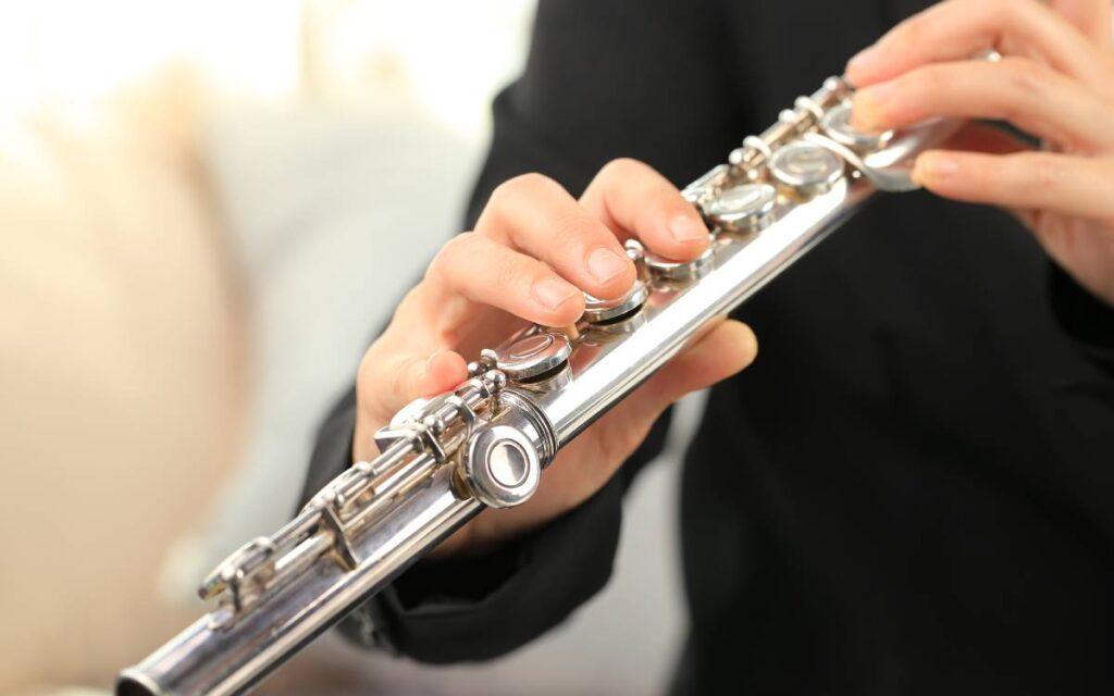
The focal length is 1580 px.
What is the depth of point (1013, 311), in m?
0.574
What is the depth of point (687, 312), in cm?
40.7
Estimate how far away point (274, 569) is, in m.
0.346
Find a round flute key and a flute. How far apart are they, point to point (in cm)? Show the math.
Round flute key: pixel (502, 467), depth ≈ 36.4 cm
Flute: pixel (530, 398), depth ≈ 38.3 cm
Offset across the image ≈ 1.7 cm
Depth offset = 38.3 - 36.4 = 1.9 cm
Distance = √(offset across the image² + depth offset²) = √(1.7² + 1.9²) = 2.5 cm
